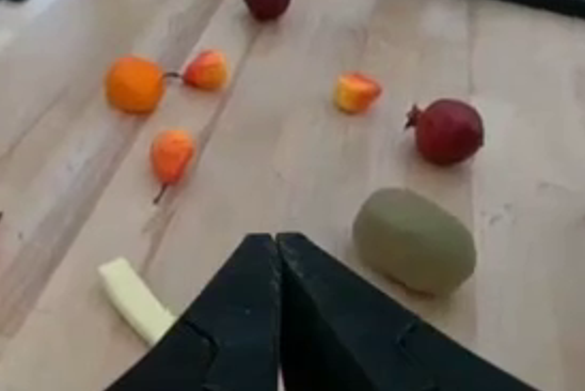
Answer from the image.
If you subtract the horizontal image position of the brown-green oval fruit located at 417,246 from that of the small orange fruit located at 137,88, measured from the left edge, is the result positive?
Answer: No.
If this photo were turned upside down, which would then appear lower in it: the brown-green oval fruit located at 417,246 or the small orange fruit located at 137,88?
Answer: The small orange fruit.
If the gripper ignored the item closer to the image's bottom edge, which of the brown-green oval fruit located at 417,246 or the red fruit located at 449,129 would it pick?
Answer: The red fruit.
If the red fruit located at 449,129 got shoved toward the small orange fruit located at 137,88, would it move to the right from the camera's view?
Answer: No.
